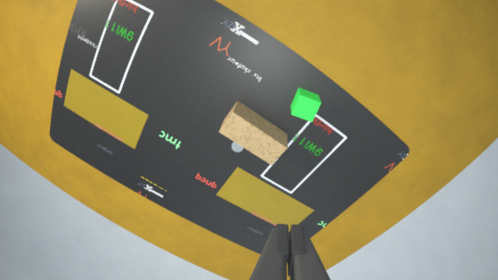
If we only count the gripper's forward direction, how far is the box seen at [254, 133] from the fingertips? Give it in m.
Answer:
Approximately 0.227 m.
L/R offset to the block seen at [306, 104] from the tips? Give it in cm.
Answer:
Something like 3.2 cm right.
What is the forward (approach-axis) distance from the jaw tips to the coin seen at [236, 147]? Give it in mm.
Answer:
Roughly 264 mm ahead of the tips.
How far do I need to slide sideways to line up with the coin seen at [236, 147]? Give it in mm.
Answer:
Something like 66 mm left.
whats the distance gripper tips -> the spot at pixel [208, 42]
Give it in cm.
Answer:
It measures 28.9 cm.
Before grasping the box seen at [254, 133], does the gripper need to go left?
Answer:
Yes
